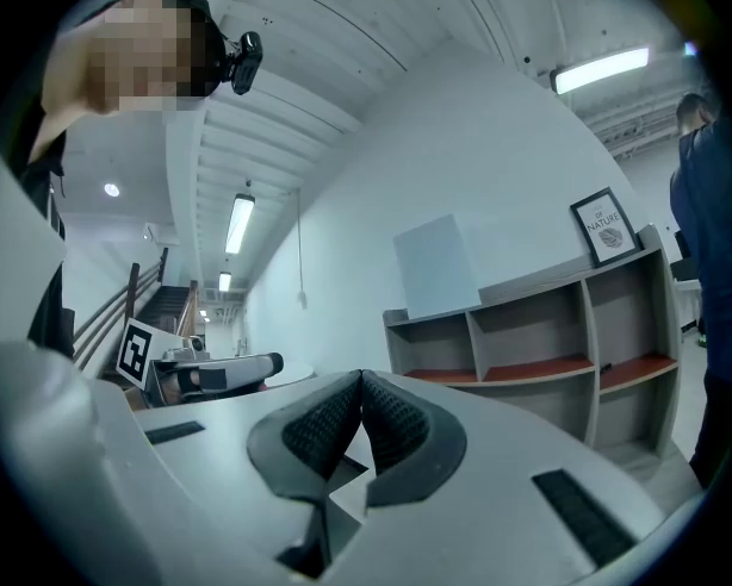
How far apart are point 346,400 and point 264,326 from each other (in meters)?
3.08

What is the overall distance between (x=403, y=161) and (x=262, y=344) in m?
3.17

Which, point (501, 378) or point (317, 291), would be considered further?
point (317, 291)

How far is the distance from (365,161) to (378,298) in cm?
90.8

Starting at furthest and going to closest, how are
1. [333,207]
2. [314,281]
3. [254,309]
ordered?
1. [254,309]
2. [314,281]
3. [333,207]

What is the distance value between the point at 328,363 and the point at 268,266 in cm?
195.8

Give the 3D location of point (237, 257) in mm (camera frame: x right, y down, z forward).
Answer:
(-2569, -690, 3115)

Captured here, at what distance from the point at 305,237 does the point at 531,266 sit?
5.396ft

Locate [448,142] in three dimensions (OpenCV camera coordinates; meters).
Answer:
(0.376, -0.676, 0.619)

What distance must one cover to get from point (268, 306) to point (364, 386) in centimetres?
272.8

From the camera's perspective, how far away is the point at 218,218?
197.9 centimetres

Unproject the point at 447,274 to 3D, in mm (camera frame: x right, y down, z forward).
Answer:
(265, -59, 552)

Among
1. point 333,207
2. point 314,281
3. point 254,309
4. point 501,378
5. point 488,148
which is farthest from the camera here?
point 254,309

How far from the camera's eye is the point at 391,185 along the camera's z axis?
2.843 feet

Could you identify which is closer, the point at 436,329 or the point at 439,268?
the point at 439,268

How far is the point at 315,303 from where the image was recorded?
140.8cm

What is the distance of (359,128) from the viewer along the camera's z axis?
1080mm

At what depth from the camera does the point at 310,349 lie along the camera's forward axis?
1461 millimetres

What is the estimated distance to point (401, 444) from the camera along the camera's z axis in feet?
0.24

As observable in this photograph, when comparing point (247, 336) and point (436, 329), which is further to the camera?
point (247, 336)

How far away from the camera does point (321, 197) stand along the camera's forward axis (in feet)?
4.67

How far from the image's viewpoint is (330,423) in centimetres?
7.8

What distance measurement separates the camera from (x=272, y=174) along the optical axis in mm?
1591
